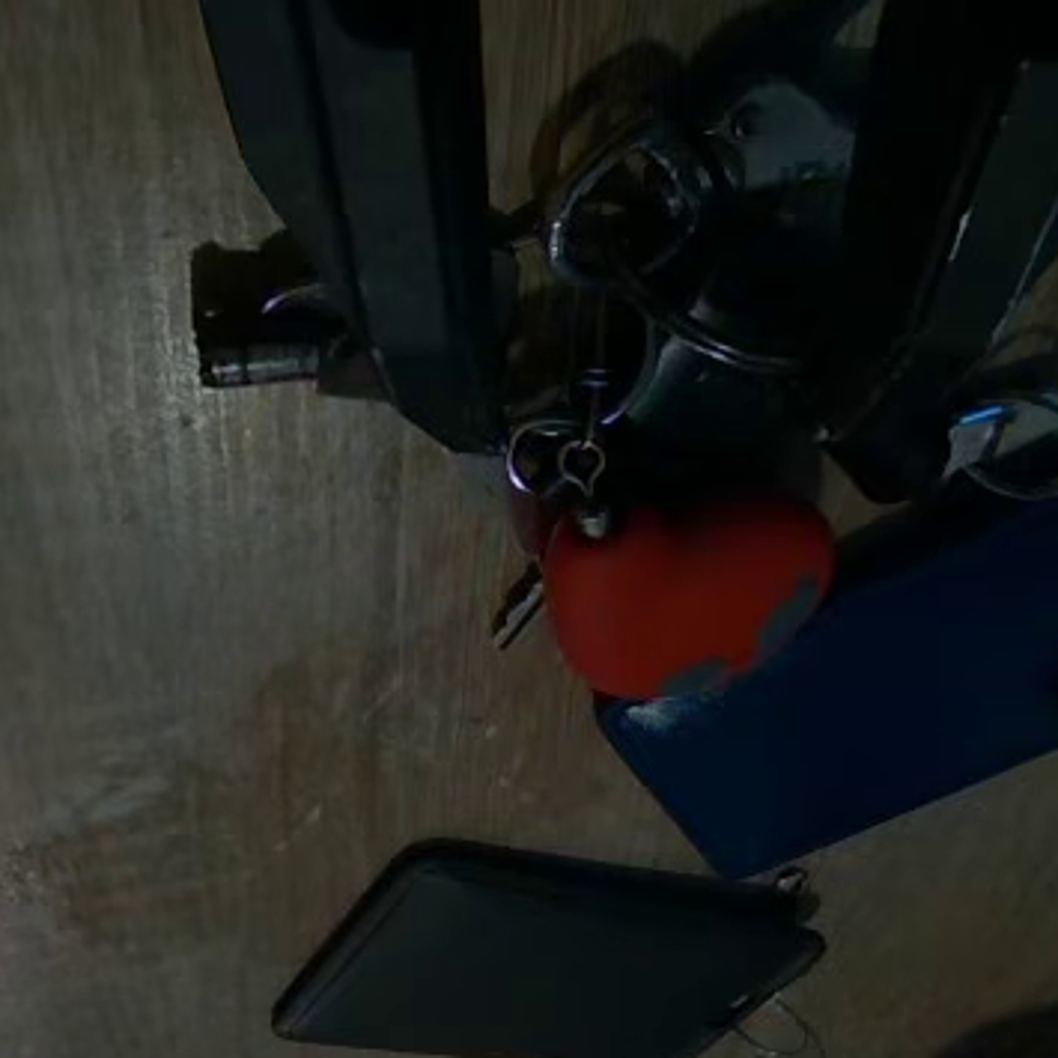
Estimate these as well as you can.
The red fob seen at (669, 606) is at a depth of 15.5 centimetres.
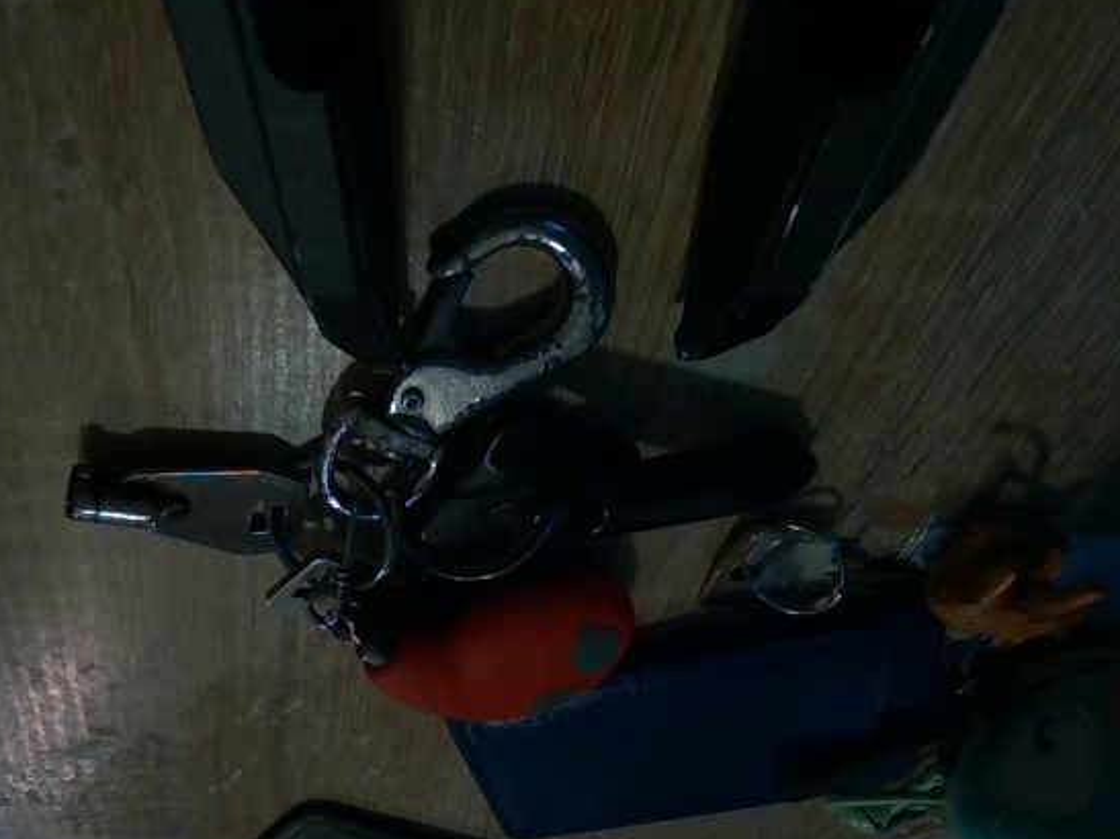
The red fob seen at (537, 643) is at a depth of 14.2 centimetres.
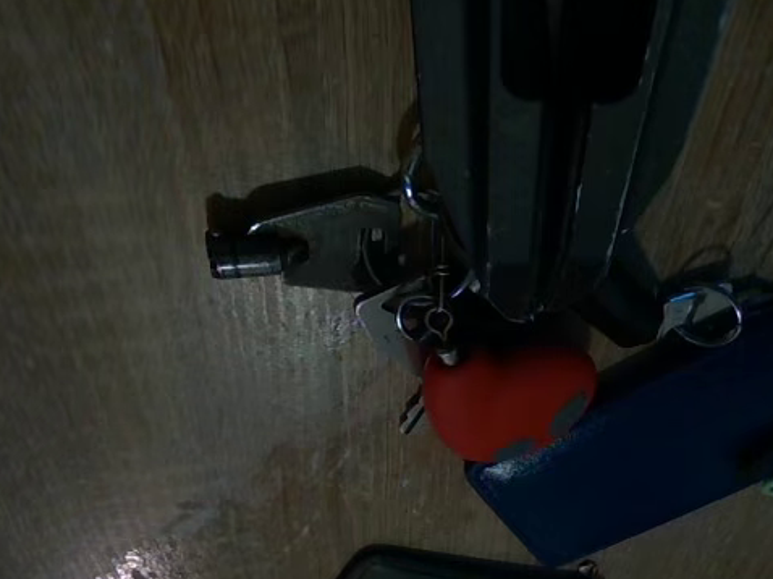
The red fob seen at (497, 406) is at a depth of 14.5 centimetres.
